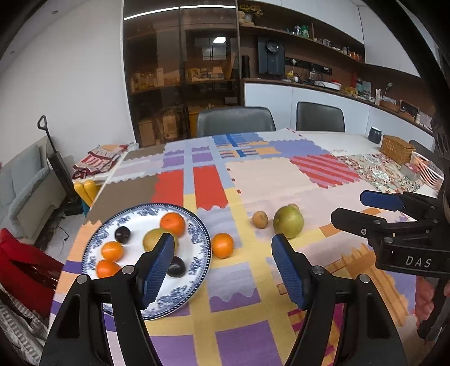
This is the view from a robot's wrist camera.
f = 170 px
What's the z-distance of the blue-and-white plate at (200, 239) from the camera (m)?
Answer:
0.246 m.
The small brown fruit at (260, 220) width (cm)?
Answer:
2.7 cm.
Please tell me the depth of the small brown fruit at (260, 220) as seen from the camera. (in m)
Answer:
0.261 m.
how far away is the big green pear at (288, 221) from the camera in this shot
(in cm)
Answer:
23.1 cm.
